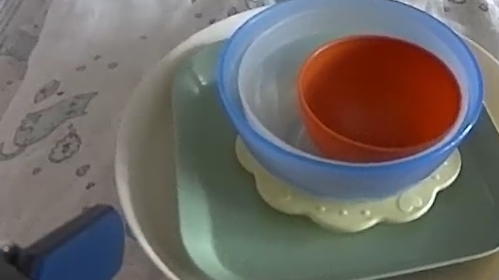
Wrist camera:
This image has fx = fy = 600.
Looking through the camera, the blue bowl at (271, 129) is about 9 inches away.
